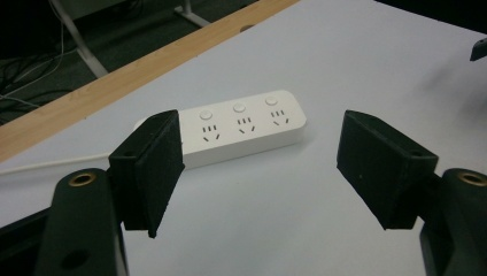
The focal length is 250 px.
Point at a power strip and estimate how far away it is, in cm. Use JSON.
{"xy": [239, 128], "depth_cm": 29.5}
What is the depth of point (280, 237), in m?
0.248
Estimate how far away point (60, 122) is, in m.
0.379
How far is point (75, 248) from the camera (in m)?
0.050
